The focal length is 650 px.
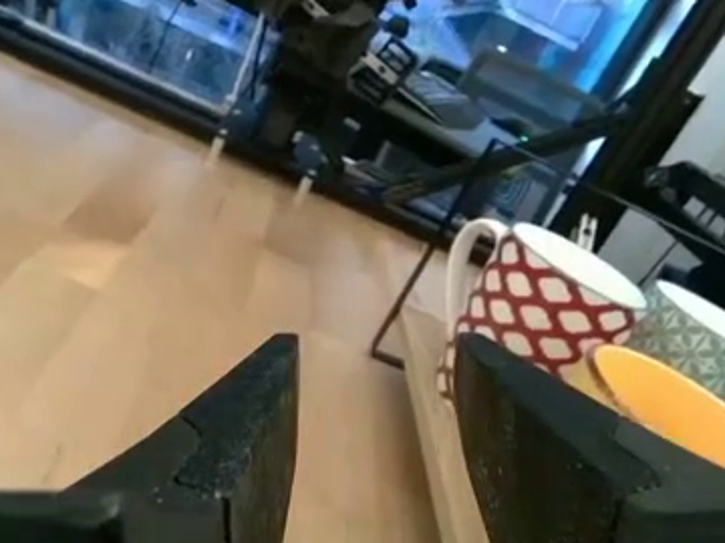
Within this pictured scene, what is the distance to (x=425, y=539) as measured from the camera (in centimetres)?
35.5

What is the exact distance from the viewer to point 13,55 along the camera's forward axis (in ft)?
2.21

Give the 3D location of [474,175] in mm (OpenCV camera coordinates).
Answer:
(128, -112, 769)

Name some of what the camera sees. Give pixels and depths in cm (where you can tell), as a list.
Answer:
- red-patterned mug (550, 308)
- green-patterned mug (711, 348): 35.4 cm

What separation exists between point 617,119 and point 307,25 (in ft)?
1.30

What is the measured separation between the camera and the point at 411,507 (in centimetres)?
37.0

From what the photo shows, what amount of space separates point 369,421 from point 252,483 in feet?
1.19

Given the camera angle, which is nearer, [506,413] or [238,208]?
[506,413]

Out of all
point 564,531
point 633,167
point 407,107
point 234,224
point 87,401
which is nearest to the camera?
point 564,531

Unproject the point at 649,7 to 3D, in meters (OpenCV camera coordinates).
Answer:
(1.365, -1.268, 3.156)

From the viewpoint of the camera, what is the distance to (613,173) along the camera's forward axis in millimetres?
761

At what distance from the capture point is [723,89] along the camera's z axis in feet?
10.00

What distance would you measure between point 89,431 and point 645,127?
26.11 inches

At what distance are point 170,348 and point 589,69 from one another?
328.9 cm

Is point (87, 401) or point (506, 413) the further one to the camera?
point (87, 401)

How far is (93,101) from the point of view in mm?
673

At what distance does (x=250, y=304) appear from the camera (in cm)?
47.2

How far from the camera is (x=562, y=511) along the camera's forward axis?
72 mm
